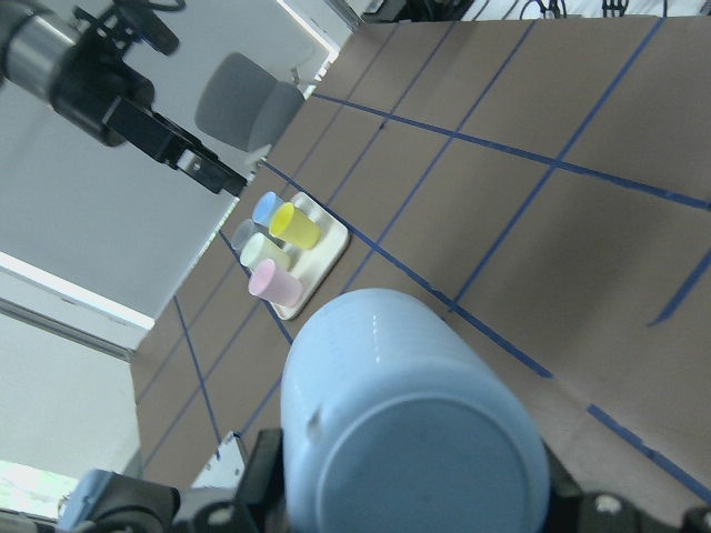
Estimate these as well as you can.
Input: Is pixel column 559, row 366 or pixel column 379, row 110 the nearer one?
Output: The closer one is pixel column 559, row 366.
Input: distance camera pixel column 600, row 47
Output: Depth: 0.748 metres.
Input: Which of these two is further from the camera: pixel column 674, row 130, pixel column 377, row 284?
Output: Pixel column 377, row 284 is further away.
